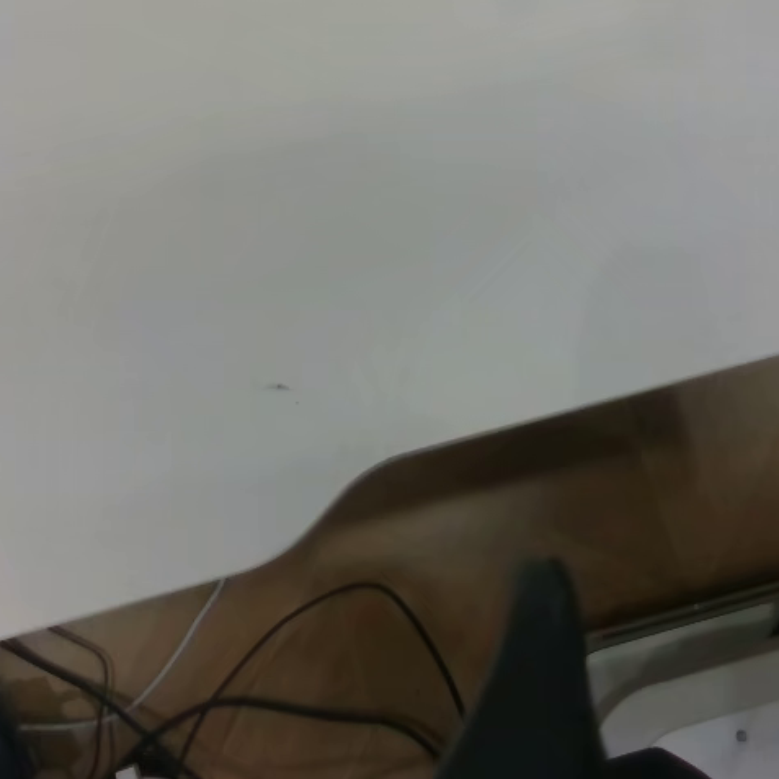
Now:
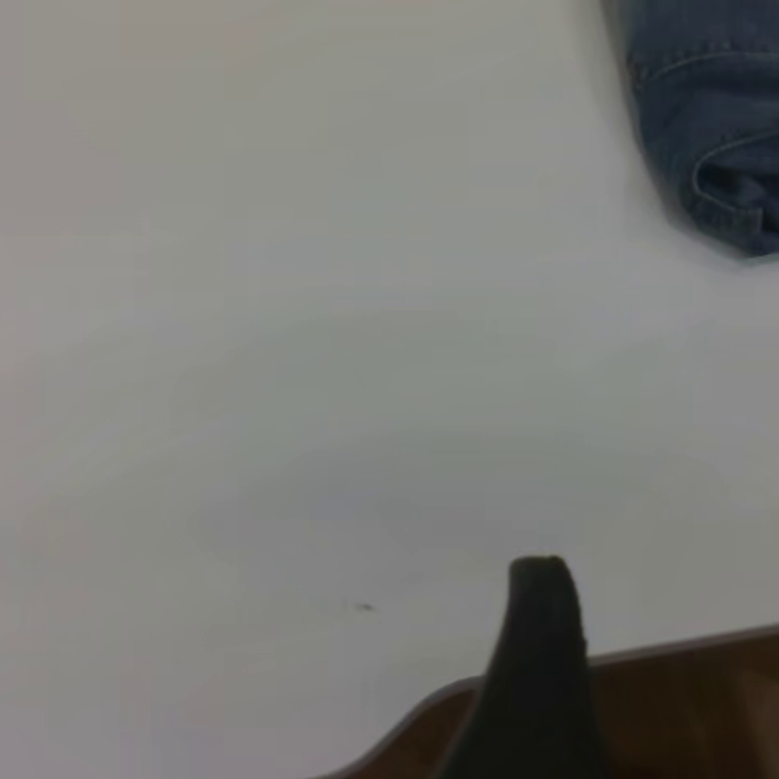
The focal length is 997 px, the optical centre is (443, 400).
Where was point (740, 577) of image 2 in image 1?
[696, 318]
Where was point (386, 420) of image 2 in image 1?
[282, 143]
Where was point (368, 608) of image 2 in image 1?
[280, 381]
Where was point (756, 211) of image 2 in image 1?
out of view
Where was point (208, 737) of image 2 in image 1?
[111, 537]
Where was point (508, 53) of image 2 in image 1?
out of view
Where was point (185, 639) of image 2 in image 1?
[68, 429]
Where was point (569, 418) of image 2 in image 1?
[505, 133]
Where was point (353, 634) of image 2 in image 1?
[265, 412]
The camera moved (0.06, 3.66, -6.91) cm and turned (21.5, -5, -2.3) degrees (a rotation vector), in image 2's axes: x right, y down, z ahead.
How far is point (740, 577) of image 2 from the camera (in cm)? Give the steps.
Match in image 1: (696, 318)
Lens distortion: small
With the camera's turn undone = (696, 318) rotated by (-21.5, 5, 2.3) degrees = (801, 717)
Disparity in y = 717 - 577 = 140 px
Pixels from centre = 717 - 400 = 317 px
Depth = (focal length × move down - pixels from centre × move ahead) / disparity = (997 × 3.66 - 317 × (-6.91)) / 140 = (3649.02 - (-2190.47)) / 140 = 5839.49 / 140 = 41.7 cm
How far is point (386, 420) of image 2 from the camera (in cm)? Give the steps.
Match in image 1: (282, 143)
Lens distortion: small
With the camera's turn undone = (282, 143) rotated by (-21.5, 5, 2.3) degrees = (377, 520)
Disparity in y = 520 - 420 = 100 px
Pixels from centre = 520 - 400 = 120 px
Depth = (focal length × move down - pixels from centre × move ahead) / disparity = (997 × 3.66 - 120 × (-6.91)) / 100 = (3649.02 - (-829.2)) / 100 = 4478.22 / 100 = 44.8 cm
